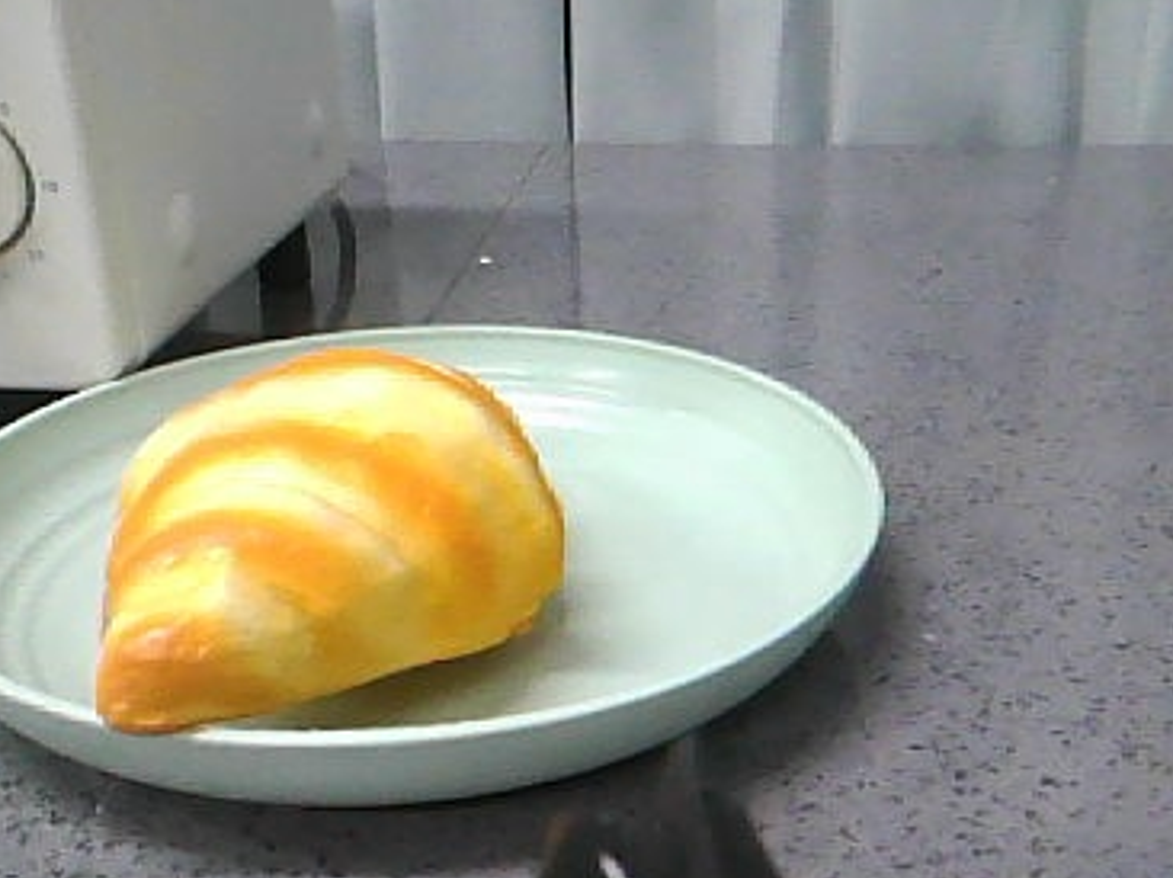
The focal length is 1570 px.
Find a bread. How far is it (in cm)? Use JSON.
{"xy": [331, 539], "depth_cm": 25.8}
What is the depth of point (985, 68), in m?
0.721
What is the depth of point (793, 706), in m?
0.301
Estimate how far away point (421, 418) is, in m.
0.281
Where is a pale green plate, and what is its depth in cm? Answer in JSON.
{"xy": [738, 517], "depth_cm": 36.1}
